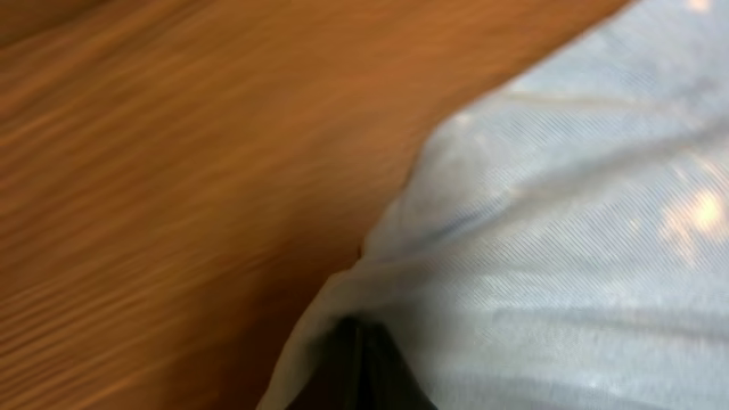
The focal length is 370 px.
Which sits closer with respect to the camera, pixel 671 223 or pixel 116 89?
pixel 671 223

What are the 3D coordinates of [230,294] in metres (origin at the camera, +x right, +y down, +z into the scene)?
(-0.040, 0.026, 0.109)

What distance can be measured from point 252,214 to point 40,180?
0.236 ft

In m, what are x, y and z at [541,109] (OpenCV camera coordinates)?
(0.053, -0.029, 0.110)

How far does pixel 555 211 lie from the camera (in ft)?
0.34

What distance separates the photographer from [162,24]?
0.12 meters

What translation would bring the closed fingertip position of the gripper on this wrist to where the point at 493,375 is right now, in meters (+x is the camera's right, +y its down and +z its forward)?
(0.037, 0.014, 0.008)

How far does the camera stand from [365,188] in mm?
111

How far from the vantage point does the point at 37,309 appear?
111 mm

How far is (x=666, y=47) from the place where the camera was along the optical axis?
4.35 inches

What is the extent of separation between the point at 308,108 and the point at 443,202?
0.168 ft

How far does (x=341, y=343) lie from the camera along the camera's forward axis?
77 millimetres

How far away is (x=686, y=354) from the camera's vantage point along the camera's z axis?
98mm

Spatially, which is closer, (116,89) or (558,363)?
(558,363)

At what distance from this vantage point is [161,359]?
0.11m

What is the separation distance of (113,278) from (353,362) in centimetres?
8.6

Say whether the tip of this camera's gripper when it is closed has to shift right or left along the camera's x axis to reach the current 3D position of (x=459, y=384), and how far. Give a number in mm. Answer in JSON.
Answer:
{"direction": "right", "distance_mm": 28}

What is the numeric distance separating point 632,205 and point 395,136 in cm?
7.0

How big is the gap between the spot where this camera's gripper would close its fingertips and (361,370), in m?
0.02

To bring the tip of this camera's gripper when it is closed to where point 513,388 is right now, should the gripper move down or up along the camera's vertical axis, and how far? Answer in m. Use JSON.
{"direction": "down", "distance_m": 0.018}

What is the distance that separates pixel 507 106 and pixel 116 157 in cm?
12.4

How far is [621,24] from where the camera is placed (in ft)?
0.37

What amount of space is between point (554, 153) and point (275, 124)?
85 mm

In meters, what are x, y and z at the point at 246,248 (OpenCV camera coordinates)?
(-0.035, 0.013, 0.111)
